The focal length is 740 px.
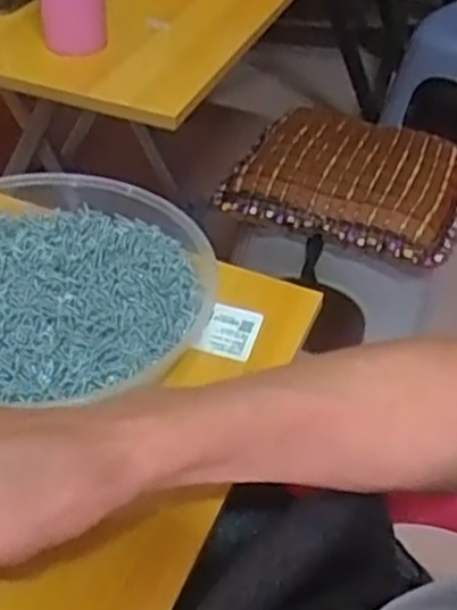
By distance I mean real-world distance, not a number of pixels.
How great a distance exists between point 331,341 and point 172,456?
2.270 ft

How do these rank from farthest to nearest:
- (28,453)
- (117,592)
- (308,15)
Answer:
(308,15), (117,592), (28,453)

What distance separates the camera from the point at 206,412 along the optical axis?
354 mm

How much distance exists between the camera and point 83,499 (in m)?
0.327

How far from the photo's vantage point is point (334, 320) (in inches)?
39.43

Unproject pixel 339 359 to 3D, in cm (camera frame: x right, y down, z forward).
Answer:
(5.9, 2.9, 39.7)

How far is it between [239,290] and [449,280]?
948 millimetres

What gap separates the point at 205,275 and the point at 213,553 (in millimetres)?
186

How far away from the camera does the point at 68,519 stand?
0.325 metres

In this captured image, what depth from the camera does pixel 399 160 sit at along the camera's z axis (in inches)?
40.75

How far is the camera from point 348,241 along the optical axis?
0.932 meters

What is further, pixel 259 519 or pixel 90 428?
pixel 259 519

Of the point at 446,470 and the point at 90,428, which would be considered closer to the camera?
the point at 90,428

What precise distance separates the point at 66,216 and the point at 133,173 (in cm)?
80.7

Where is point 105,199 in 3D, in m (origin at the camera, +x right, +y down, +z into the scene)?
(-0.095, -0.081, 0.570)

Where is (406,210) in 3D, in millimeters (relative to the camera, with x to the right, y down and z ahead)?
(222, -117, 944)

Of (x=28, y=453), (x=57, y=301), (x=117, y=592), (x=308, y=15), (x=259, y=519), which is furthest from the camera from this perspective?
(x=308, y=15)

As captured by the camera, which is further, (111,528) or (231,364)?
(231,364)

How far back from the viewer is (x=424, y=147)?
1068 mm

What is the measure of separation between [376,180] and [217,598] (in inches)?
29.26

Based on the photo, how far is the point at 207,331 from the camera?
1.698 ft

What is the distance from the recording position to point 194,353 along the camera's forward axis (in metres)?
0.499

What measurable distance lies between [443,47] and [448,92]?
0.164 meters
